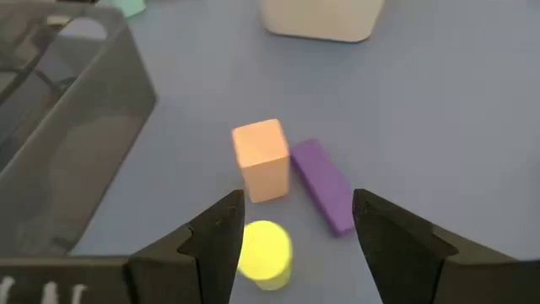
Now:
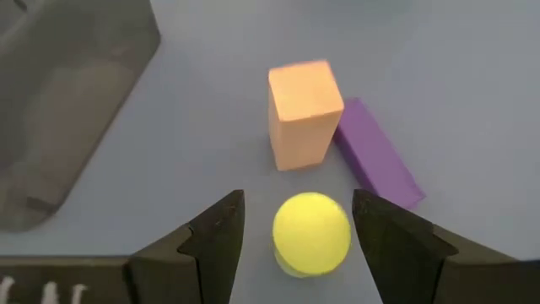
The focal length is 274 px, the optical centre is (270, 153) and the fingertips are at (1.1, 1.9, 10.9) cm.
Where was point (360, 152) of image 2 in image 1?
[315, 184]
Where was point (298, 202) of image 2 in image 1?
[255, 227]
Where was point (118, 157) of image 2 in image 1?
[122, 200]
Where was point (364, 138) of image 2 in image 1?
[318, 173]
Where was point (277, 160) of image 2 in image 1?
[250, 195]
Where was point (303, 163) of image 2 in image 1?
[271, 196]
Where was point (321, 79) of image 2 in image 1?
[272, 134]
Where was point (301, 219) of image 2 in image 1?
[258, 238]
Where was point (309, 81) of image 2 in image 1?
[263, 135]
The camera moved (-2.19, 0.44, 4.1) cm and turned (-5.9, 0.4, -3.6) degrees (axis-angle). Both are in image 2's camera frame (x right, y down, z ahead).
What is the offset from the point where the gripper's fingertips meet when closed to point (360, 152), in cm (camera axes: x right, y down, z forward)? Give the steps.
Same point in image 1: (315, 184)
Lens distortion: small
Corrected for the turn = (315, 184) rotated by (5.9, -0.4, 3.6) degrees = (312, 158)
Shift in x = 312 - 360 = -48 px
Pixels from centre = 312 - 270 = 42 px
Depth = (focal length * move right - pixels from centre * move ahead) / shift = (274 * (-2.19) - 42 * 4.1) / (-48) = (-600.06 - 172.2) / (-48) = -772.26 / (-48) = 16.1 cm
Right of the camera = (x - centre x) * depth / focal length = (360 - 270) * 16.1 / 274 = 5.3 cm
Down from the camera = (y - centre y) * depth / focal length = (152 - 153) * 16.1 / 274 = -0.1 cm
From the fingertips = (right, down, depth) - fingertips = (5.3, -0.1, 16.1) - (1.1, 1.9, 10.9) = (4.2, -2.0, 5.2) cm
Between the fingers? no
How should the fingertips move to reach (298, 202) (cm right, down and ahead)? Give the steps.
Same point in image 1: (255, 227)
Lens distortion: small
Corrected for the turn = (255, 227) rotated by (5.9, -0.4, 3.6) degrees = (250, 196)
Shift in x = 250 - 298 = -48 px
Pixels from centre = 250 - 270 = -20 px
Depth = (focal length * move right - pixels from centre * move ahead) / shift = (274 * (-2.19) - (-20) * 4.1) / (-48) = (-600.06 - (-82)) / (-48) = -518.06 / (-48) = 10.8 cm
Right of the camera = (x - centre x) * depth / focal length = (298 - 270) * 10.8 / 274 = 1.1 cm
Down from the camera = (y - centre y) * depth / focal length = (202 - 153) * 10.8 / 274 = 1.9 cm
From the fingertips = (right, down, depth) - fingertips = (1.1, 1.9, 10.8) - (1.1, 1.9, 10.9) = (0.0, 0.0, -0.1) cm
Between the fingers? yes
